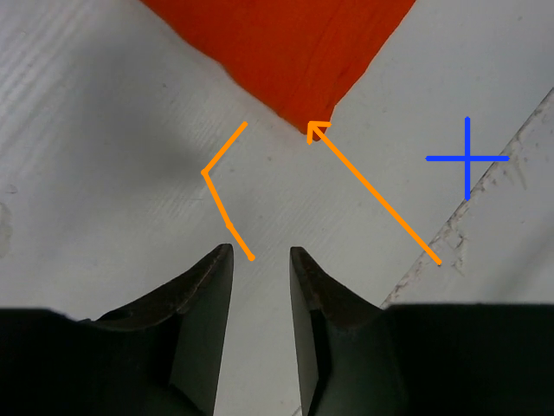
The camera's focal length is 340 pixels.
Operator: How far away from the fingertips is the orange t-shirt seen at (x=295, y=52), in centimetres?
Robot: 11.2
